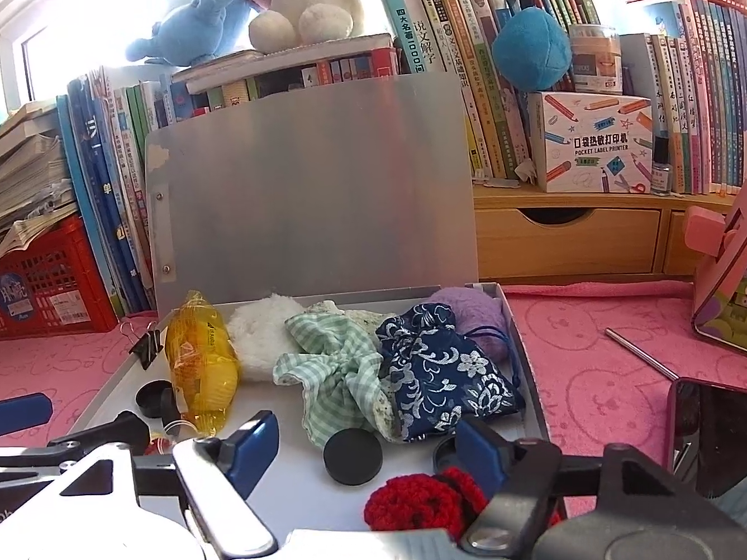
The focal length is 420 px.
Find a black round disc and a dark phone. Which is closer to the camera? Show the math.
Black round disc: at (352, 454), depth ≈ 22.6 cm
Dark phone: at (718, 426), depth ≈ 18.3 cm
Compare the depths: 18.3 < 22.6
Closer: dark phone
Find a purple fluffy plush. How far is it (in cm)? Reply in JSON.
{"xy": [473, 308], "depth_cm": 29.4}
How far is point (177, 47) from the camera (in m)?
0.349
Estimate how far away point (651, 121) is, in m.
0.299
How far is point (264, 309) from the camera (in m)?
0.327
